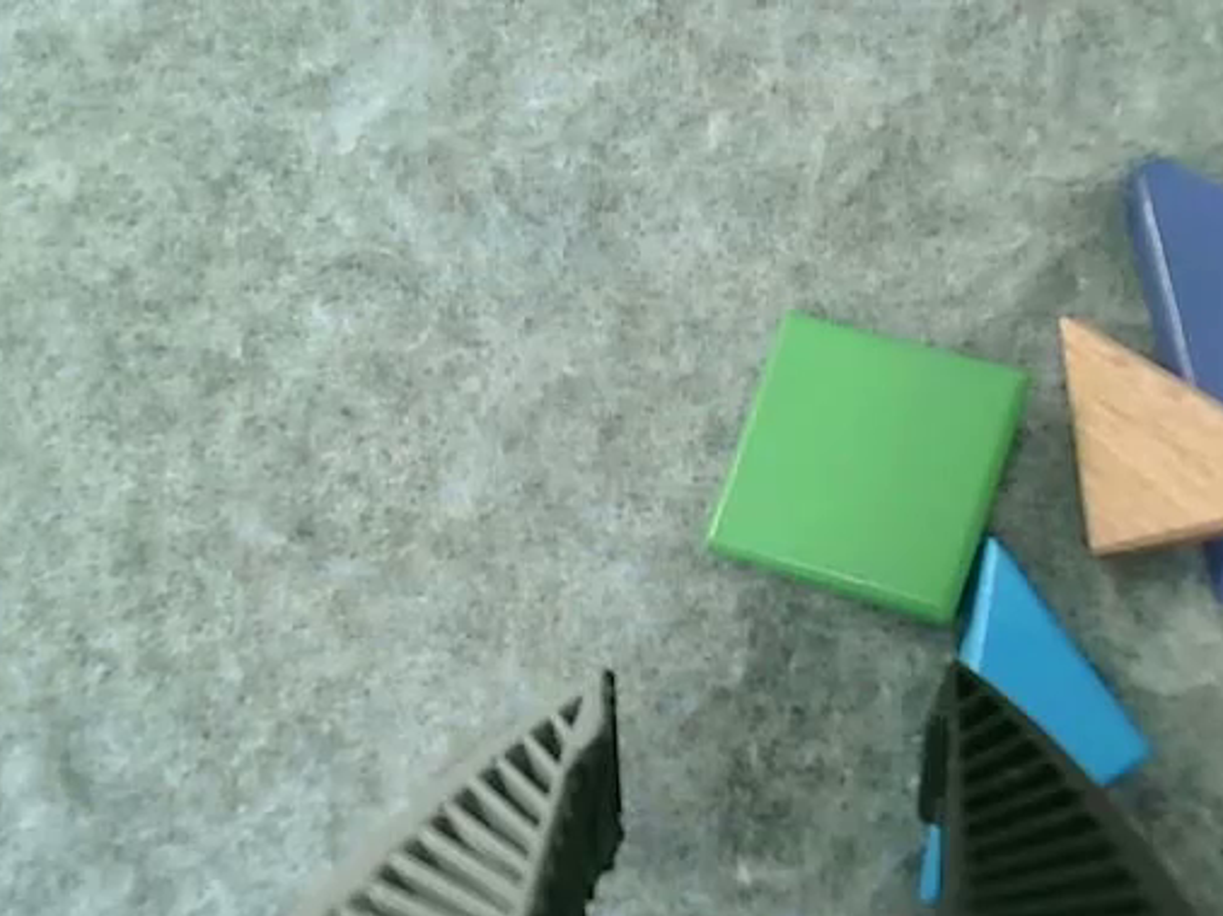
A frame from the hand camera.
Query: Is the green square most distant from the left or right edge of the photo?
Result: Left
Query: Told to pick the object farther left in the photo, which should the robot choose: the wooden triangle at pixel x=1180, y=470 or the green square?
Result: The green square
